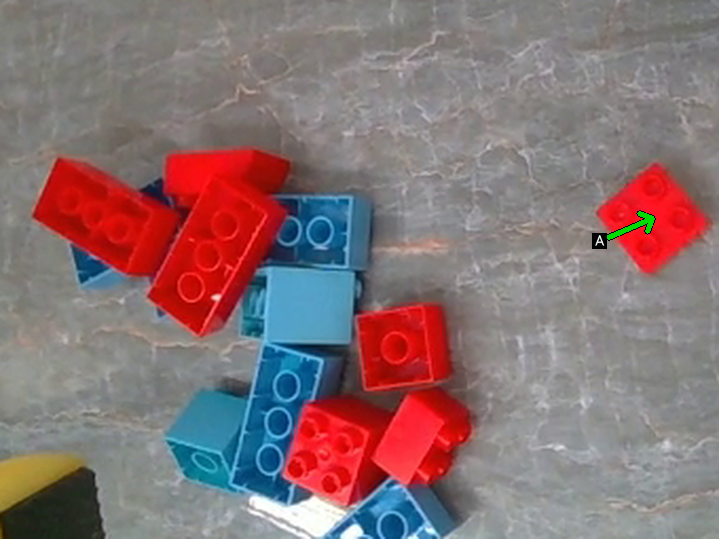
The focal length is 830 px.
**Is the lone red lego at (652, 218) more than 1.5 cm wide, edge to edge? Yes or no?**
Yes

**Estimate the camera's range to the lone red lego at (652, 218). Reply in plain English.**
Close to 31.9 cm.

